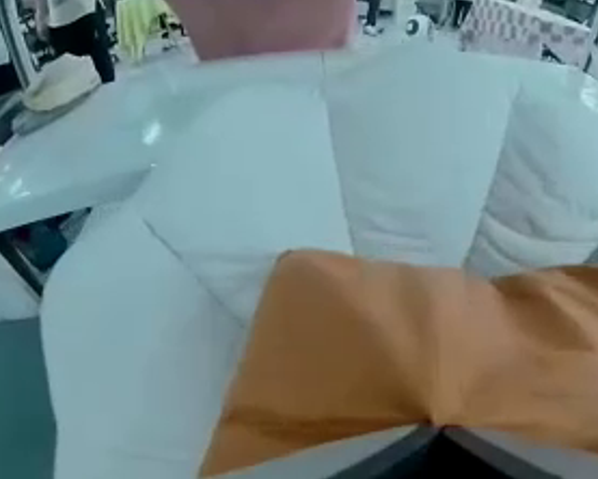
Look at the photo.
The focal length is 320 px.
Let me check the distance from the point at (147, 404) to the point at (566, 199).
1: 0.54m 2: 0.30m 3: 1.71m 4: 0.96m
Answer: 1
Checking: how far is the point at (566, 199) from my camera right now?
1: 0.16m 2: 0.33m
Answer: 2
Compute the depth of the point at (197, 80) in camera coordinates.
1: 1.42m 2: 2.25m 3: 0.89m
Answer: 3
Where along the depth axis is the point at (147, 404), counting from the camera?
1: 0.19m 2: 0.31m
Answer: 2
